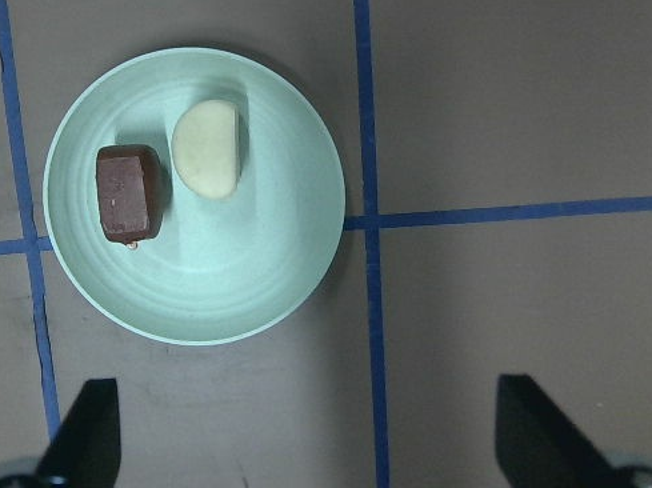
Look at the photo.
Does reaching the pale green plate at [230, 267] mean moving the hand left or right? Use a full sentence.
To reach the pale green plate at [230, 267], the hand has to go left.
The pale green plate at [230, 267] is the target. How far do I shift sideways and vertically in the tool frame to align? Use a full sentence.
In the gripper's own frame, pointing the fingers straight at the pale green plate at [230, 267] calls for a shift of 3.1 centimeters left and 4.0 centimeters down.
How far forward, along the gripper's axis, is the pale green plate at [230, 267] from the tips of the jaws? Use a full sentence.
To be level with the pale green plate at [230, 267], the gripper must still advance 27.3 centimeters.
